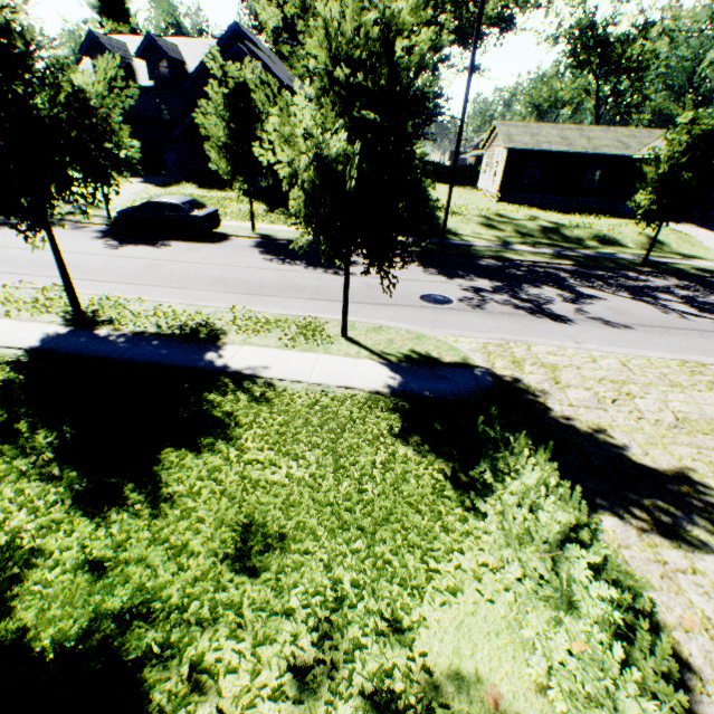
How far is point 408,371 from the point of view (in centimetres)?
748

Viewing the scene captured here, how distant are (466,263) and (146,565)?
15.7m

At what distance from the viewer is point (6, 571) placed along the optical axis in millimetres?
3244

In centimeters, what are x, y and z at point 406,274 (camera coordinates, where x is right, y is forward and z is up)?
(191, 1392, 322)

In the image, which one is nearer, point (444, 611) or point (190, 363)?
point (444, 611)

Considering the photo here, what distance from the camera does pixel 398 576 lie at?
347 centimetres

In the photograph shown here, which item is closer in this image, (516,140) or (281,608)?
(281,608)

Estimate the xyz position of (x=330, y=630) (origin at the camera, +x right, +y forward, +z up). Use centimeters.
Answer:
(-22, 289, -221)

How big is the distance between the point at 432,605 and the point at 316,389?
410cm

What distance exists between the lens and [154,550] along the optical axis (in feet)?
11.5

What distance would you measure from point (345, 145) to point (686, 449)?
756 centimetres

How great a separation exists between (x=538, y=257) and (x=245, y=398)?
16.3m

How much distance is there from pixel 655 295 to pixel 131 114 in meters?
41.8

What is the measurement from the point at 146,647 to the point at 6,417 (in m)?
4.71

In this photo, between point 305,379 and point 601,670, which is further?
point 305,379

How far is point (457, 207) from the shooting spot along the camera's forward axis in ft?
90.2

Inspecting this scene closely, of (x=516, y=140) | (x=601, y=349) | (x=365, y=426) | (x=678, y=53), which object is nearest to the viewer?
(x=365, y=426)

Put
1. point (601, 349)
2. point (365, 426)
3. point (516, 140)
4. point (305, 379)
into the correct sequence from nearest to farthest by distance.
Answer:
point (365, 426)
point (305, 379)
point (601, 349)
point (516, 140)

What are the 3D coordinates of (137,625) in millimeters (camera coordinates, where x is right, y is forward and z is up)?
(-1747, 2851, -2138)

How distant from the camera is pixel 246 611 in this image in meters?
3.06

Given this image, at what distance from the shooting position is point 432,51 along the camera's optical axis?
16.5ft

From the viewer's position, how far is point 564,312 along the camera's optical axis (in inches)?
443

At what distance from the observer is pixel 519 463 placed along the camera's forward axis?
4640 millimetres
